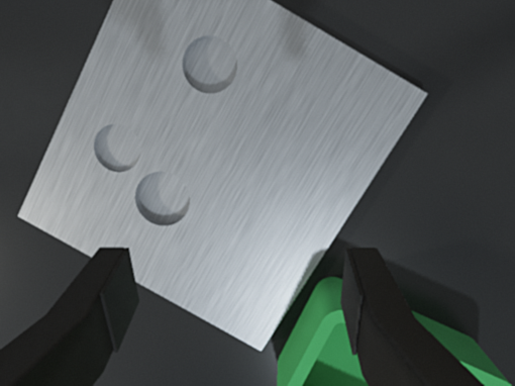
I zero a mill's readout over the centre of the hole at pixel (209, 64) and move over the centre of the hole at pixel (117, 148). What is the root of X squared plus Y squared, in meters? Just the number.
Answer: 0.07
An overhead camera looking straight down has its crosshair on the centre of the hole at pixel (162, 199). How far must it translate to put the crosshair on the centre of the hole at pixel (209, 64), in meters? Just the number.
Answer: 0.08
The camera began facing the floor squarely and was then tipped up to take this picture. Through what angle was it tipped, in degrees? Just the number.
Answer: 12
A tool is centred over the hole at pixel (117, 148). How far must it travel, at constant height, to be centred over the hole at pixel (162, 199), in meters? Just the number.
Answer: 0.04
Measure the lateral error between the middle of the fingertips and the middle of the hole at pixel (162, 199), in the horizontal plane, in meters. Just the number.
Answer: 0.06
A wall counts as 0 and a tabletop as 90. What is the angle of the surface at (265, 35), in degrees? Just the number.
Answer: 90
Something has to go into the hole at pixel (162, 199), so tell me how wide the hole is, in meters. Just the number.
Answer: 0.03
